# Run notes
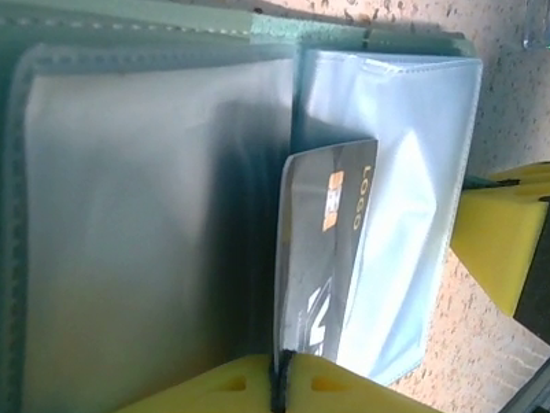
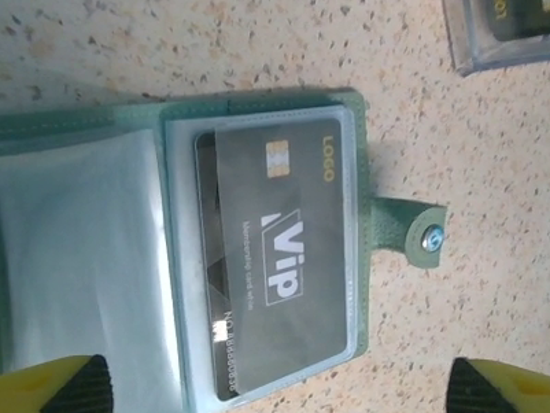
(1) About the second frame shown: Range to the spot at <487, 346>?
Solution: About 27.9 cm
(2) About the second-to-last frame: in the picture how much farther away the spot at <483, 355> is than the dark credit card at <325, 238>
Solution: About 17.0 cm
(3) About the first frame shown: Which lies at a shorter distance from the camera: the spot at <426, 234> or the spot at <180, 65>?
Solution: The spot at <180, 65>
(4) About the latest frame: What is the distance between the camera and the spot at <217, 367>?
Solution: About 16.8 cm
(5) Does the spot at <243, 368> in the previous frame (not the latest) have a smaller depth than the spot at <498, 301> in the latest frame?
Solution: Yes
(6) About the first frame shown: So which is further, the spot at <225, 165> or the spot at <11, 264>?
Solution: The spot at <225, 165>
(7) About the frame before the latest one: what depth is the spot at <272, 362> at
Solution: About 8.6 cm
